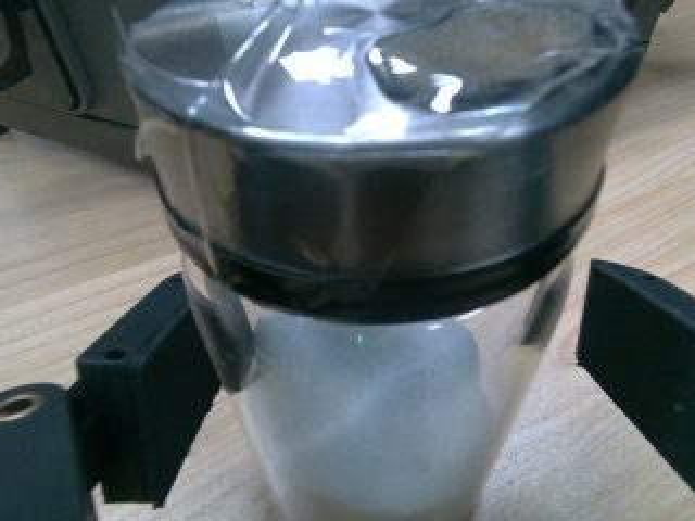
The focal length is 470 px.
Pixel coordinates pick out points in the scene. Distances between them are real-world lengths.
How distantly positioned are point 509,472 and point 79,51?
181 millimetres

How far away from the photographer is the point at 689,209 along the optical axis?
7.77 inches

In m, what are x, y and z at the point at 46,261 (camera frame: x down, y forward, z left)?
(0.000, 0.169, 0.107)

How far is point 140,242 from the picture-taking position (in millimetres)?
176

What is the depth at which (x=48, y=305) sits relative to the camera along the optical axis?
0.154 metres

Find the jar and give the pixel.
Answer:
(374, 218)

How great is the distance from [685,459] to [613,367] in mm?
20

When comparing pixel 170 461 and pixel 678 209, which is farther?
pixel 678 209

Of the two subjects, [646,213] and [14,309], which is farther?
[646,213]

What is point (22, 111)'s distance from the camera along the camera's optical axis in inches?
7.85

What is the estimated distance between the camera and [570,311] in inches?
5.74

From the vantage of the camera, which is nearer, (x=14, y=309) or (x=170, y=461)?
(x=170, y=461)

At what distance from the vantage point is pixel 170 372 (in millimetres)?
73

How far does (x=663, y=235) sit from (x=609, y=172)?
0.047m

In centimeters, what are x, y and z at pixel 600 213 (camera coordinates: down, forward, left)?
(-2.0, 19.5, -10.6)

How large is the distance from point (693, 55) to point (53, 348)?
39.2 centimetres

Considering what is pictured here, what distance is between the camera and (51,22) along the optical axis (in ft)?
0.482

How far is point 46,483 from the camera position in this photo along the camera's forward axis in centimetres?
4.9
